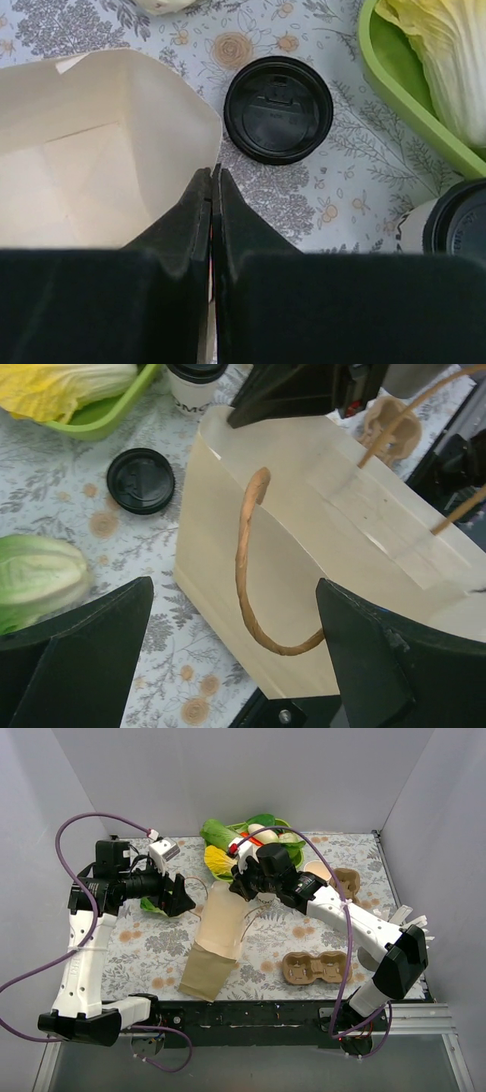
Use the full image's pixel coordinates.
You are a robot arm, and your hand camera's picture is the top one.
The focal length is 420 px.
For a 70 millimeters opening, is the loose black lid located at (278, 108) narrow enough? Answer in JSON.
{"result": false}
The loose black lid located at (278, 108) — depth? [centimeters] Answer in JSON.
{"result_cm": 37.1}
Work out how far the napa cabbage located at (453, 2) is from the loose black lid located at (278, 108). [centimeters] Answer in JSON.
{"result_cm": 15.6}
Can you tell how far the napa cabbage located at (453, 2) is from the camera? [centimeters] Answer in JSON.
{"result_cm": 31.1}
